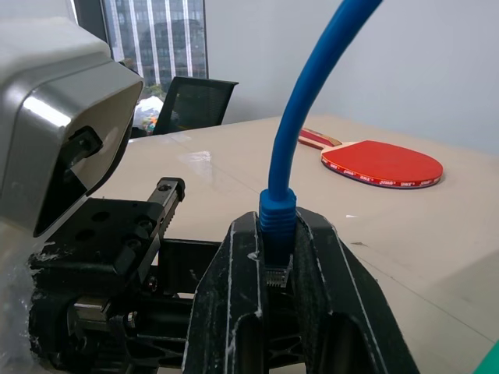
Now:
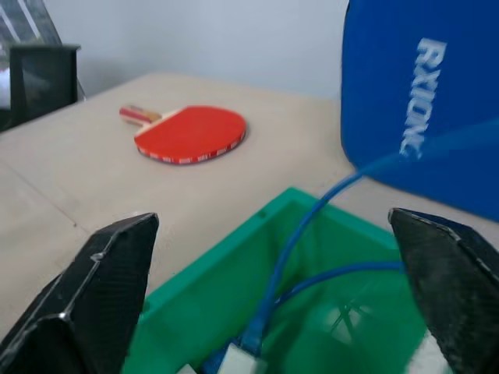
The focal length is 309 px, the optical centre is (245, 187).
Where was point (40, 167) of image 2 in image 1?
[224, 161]
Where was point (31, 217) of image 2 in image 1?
[234, 196]
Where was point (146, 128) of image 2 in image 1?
[332, 149]
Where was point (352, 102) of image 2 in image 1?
out of view
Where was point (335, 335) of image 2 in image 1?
out of view
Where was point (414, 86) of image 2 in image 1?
out of view
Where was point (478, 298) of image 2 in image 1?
on the gripper
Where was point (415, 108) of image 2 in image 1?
out of view
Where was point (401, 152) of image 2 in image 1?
out of view
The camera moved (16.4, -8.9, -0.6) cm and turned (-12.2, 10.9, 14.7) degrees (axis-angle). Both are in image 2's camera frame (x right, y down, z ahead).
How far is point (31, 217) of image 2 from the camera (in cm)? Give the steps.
Same point in image 1: (234, 196)
Lens distortion: small
With the camera's turn undone = (234, 196) rotated by (12.2, -10.9, -14.7) degrees = (168, 140)
Disparity in x = 168 - 31 = 137 px
Pixels from centre = 168 - 245 = -77 px
Depth = (focal length * move right - pixels from centre * move ahead) / disparity = (309 * 16.4 - (-77) * (-0.6)) / 137 = (5067.6 - 46.2) / 137 = 5021.4 / 137 = 36.7 cm
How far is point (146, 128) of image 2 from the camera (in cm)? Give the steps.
Same point in image 1: (332, 149)
Lens distortion: small
With the camera's turn undone = (332, 149) rotated by (12.2, -10.9, -14.7) degrees = (253, 68)
Disparity in x = 253 - 146 = 107 px
Pixels from centre = 253 - 245 = 8 px
Depth = (focal length * move right - pixels from centre * move ahead) / disparity = (309 * 16.4 - 8 * (-0.6)) / 107 = (5067.6 - (-4.8)) / 107 = 5072.4 / 107 = 47.4 cm
